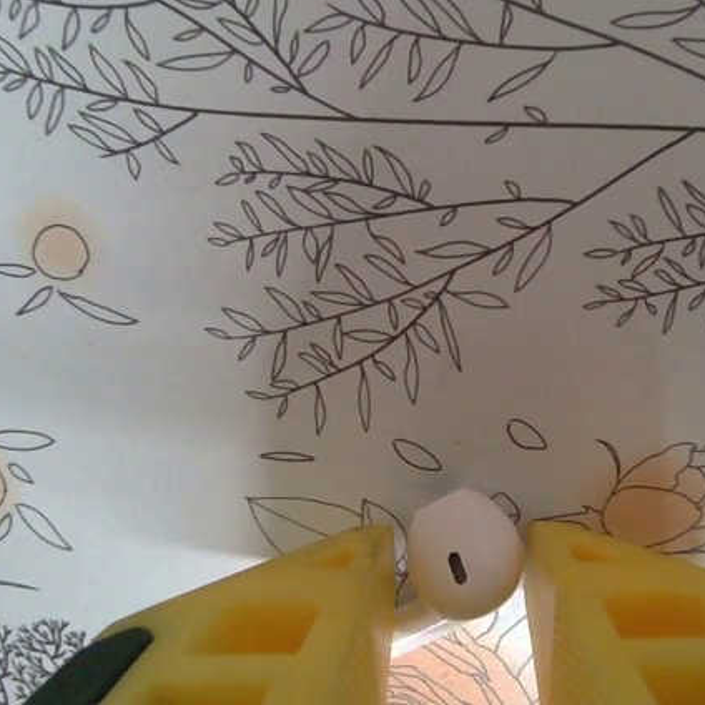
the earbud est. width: 1.6 centimeters
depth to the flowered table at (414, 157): 8.2 centimeters
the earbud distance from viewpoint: 8.6 centimeters
